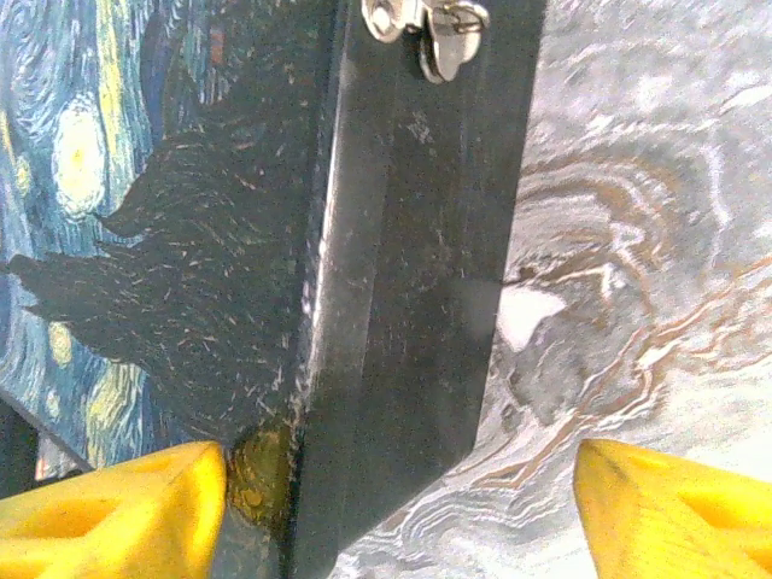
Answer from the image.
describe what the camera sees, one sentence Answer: A dark case with a swirling blue and yellow painted design and a shiny metal latch sits on a grey marbled surface, with two yellow gripper fingertips at the bottom of the frame.
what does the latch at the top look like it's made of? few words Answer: shiny silver-coloured metal
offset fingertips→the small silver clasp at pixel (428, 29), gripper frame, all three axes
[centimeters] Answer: Right: 0.5 cm, up: 7.7 cm and forward: 2.3 cm
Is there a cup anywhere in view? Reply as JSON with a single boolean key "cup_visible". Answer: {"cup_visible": false}
